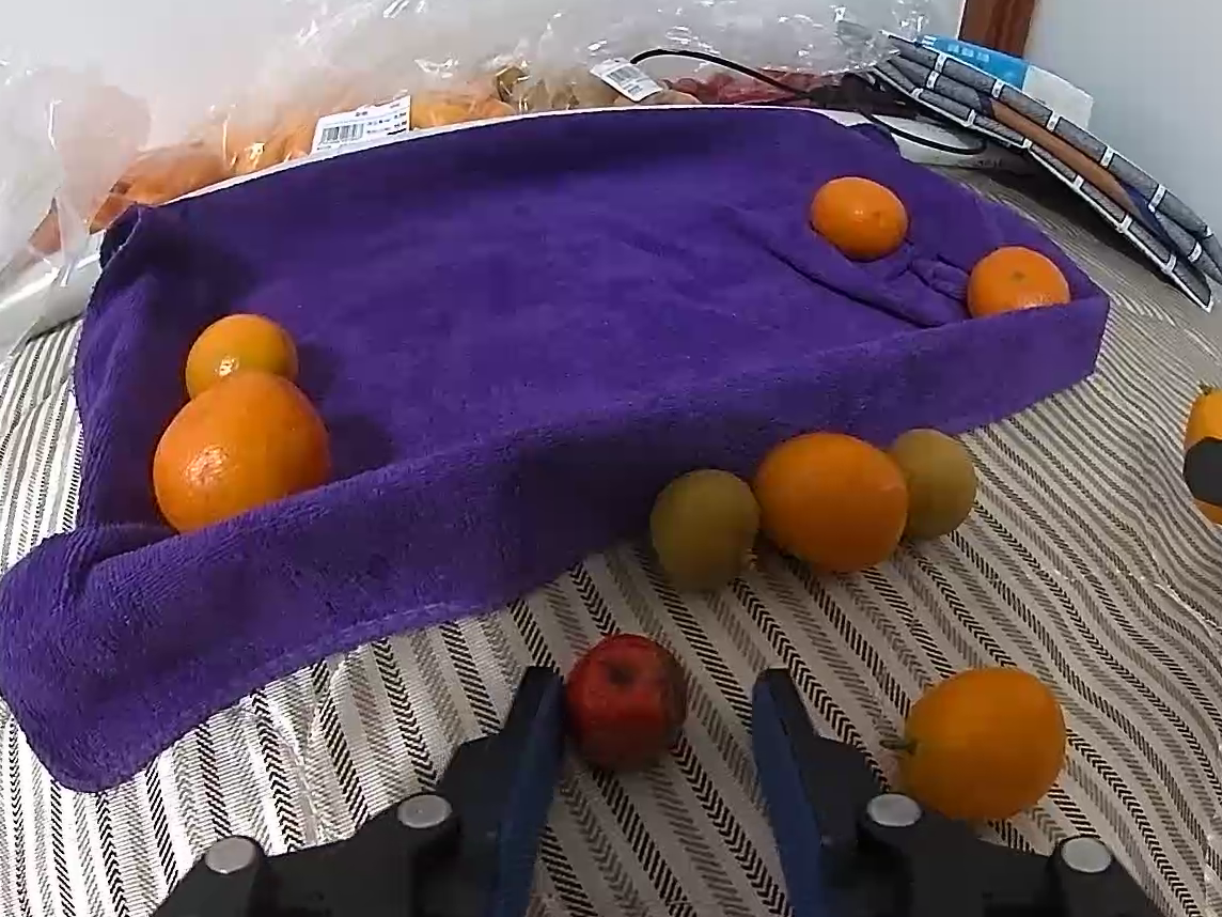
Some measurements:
Prompt: Looking at the small red apple at (627, 682), how wide is it? (Unit: centimeters)
Response: 2.1 cm

Prompt: Which object has the greater depth, the purple towel at (538, 315) or the small red apple at (627, 682)?
Response: the purple towel

Prompt: Distance between the small red apple at (627, 682) and the large orange at (984, 740) please
(Unit: centimeters)
Response: 6.5 cm

